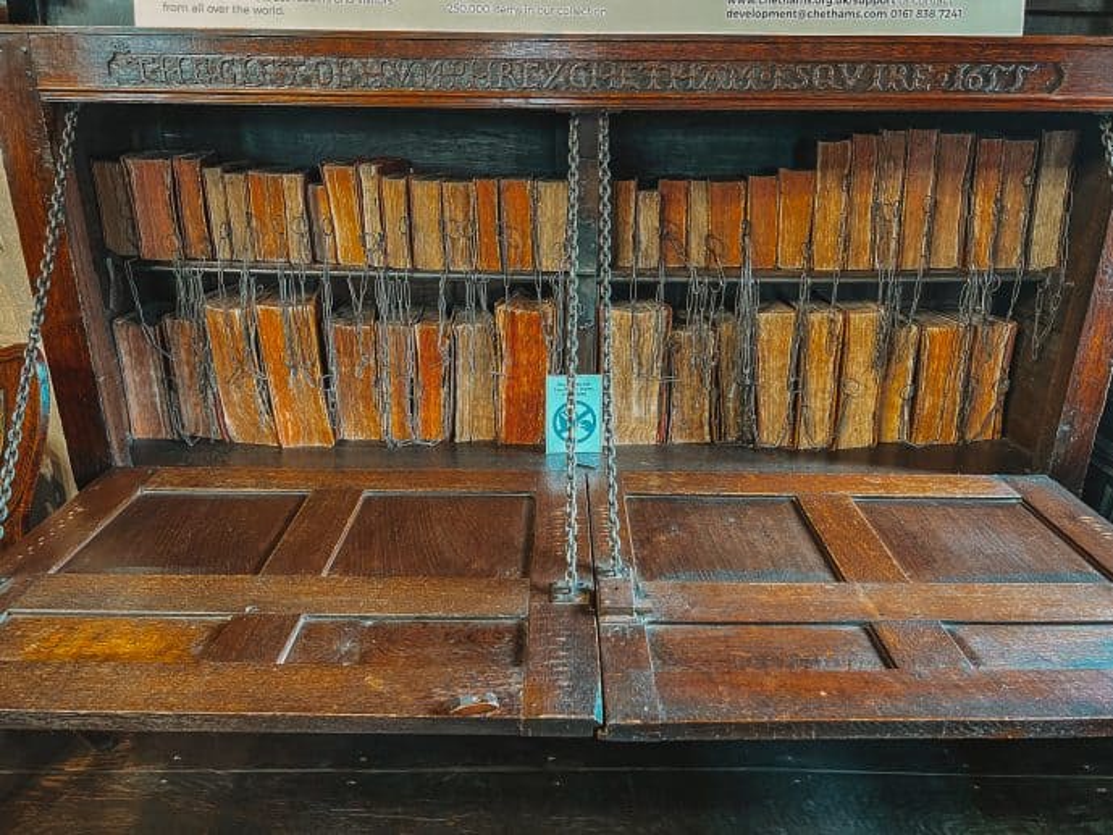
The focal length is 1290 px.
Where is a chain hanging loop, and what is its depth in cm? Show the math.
Pixel: (572, 357)
Opposite edges: (572, 115), (572, 600)
Span in pixels = 600 − 115 = 485 px
Actual span ≈ 75.2 cm
Distance = focal length × actual span / span in pixels = 1290 × 75.2 / 485 = 200.0 cm
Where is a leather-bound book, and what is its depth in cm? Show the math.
Pixel: (294, 370)
Opposite edges: (278, 296), (307, 444)
Span in pixels = √((307 − 278)² + (444 − 296)²) = 151 px
Actual span ≈ 30.6 cm
Distance = focal length × actual span / span in pixels = 1290 × 30.6 / 151 = 261.4 cm
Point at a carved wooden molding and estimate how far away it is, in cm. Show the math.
Pixel: (574, 76)
Opposite edges: (109, 70), (1058, 76)
Span in pixels = √((1058 − 109)² + (76 − 70)²) = 949 px
Actual span ≈ 162.0 cm
Distance = focal length × actual span / span in pixels = 1290 × 162.0 / 949 = 220.2 cm
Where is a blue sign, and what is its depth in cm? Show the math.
Pixel: (579, 419)
Opposite edges: (577, 454), (579, 375)
Span in pixels = √((579 − 577)² + (454 − 375)²) = 79 px
Actual span ≈ 15.3 cm
Distance = focal length × actual span / span in pixels = 1290 × 15.3 / 79 = 249.8 cm
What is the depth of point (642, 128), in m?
2.735
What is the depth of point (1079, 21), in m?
2.517
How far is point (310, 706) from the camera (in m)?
1.756
